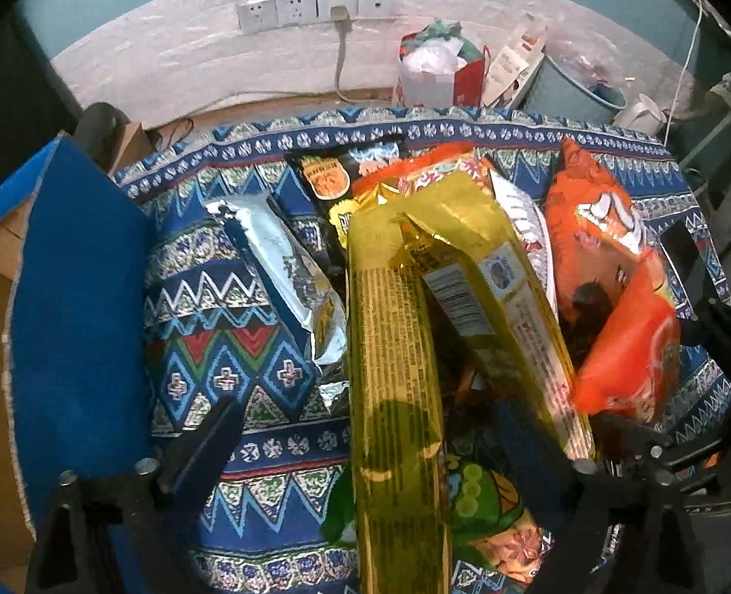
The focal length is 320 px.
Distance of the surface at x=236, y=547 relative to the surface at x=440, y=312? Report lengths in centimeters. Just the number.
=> 17.5
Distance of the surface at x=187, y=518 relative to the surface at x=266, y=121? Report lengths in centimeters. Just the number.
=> 25.6
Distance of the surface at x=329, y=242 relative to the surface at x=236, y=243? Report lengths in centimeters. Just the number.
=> 5.7
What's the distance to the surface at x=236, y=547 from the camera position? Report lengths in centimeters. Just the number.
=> 13.2
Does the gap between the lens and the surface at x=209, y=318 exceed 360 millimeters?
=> no
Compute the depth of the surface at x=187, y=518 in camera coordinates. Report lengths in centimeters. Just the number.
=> 5.8
